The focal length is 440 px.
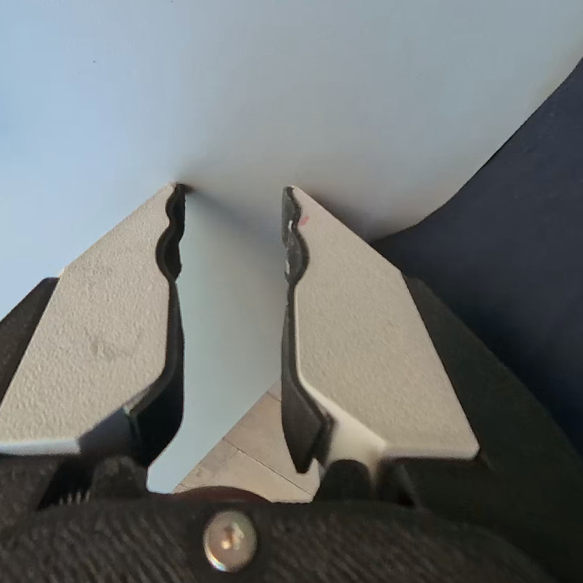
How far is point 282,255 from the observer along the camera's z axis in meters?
0.166

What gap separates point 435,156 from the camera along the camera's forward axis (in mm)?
164

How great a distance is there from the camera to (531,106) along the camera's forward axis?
0.164m

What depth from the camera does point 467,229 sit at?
157 millimetres

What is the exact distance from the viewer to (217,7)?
0.414ft

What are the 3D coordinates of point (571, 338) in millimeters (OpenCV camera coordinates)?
(61, 9, 111)

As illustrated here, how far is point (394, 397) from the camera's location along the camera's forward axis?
76mm

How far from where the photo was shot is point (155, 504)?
55 millimetres

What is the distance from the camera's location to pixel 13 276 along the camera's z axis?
0.145 metres

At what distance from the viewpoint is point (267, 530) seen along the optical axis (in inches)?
2.18
